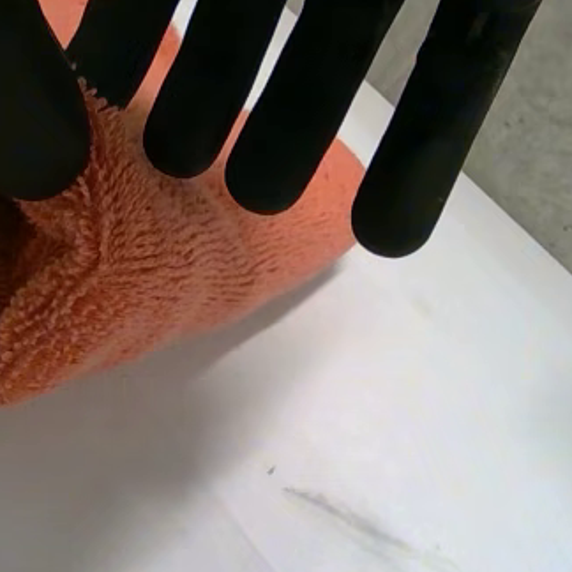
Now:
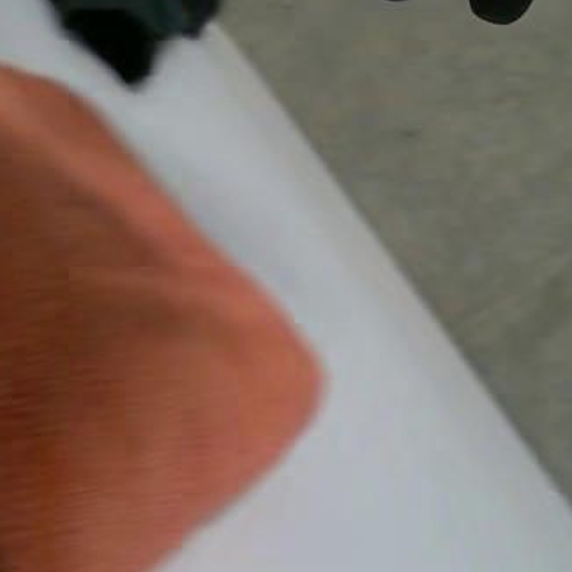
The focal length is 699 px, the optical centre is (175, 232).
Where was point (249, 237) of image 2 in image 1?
out of view
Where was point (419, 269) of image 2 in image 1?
hidden
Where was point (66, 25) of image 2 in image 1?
out of view
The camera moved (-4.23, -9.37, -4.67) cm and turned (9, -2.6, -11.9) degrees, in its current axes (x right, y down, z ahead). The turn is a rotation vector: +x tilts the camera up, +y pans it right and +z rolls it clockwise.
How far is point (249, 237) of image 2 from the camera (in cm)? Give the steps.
Same point in image 1: out of view, so can't triangulate
Depth ≈ 48.2 cm
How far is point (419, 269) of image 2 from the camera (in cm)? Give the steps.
Same point in image 1: hidden, so can't triangulate
Depth ≈ 75.5 cm
